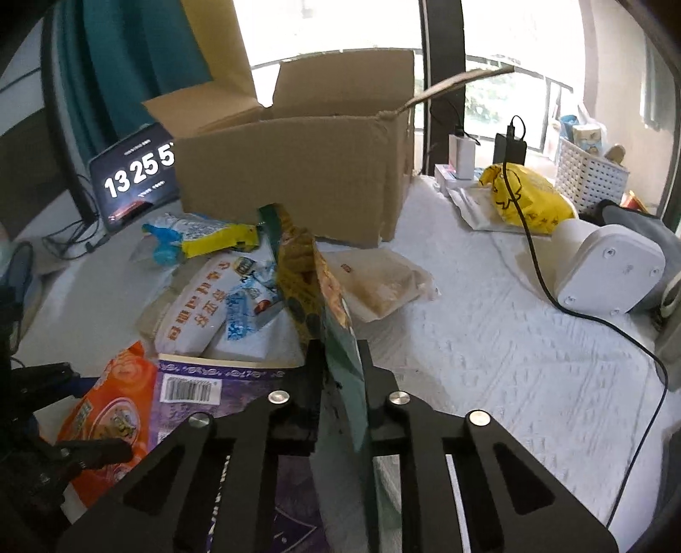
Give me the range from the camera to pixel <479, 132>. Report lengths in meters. It's 1.480 m away.
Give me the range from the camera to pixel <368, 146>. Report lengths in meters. It's 0.191 m away.
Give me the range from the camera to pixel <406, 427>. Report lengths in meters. It's 0.067 m away.
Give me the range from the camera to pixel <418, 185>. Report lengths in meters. It's 0.369 m away.
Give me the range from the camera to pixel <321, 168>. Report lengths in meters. It's 0.216 m away.
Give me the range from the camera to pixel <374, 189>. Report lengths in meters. It's 0.212 m away.
